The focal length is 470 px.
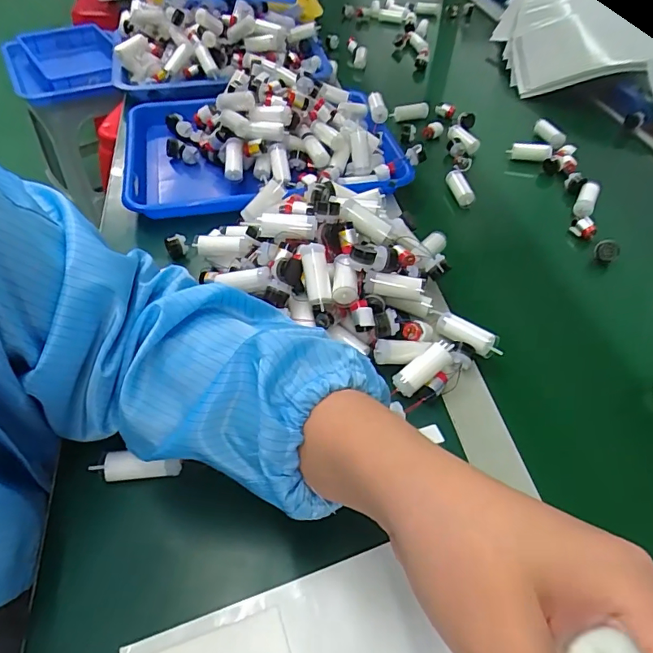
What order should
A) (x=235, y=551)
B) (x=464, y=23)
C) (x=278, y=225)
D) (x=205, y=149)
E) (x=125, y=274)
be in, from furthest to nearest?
(x=464, y=23) → (x=205, y=149) → (x=278, y=225) → (x=235, y=551) → (x=125, y=274)

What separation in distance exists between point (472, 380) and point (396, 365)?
68mm

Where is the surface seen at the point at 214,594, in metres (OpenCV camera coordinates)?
(-0.071, 0.170, 0.302)

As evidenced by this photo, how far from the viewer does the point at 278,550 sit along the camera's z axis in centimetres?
31.1

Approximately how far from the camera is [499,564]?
0.164m

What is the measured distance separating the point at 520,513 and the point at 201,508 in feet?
0.731

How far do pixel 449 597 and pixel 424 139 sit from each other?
646mm

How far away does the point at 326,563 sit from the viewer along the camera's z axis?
11.90 inches

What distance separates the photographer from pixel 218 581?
0.305m

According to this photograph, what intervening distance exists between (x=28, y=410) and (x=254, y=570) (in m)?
0.170

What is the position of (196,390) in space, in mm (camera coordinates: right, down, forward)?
(-75, 37, 273)

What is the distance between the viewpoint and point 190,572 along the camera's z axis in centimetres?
30.9

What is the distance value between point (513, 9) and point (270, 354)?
3.648ft

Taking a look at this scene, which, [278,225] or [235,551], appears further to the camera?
[278,225]

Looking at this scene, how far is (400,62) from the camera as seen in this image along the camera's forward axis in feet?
3.193

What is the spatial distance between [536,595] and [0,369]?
0.836ft

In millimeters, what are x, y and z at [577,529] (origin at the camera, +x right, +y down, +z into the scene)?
(91, 74, 172)

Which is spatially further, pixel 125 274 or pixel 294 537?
pixel 294 537

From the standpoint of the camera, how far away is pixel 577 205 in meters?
0.579

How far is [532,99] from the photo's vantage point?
816mm

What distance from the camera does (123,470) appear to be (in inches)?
12.74

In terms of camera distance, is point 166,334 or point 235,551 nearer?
point 166,334

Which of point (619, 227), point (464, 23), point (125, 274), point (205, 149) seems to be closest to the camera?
point (125, 274)
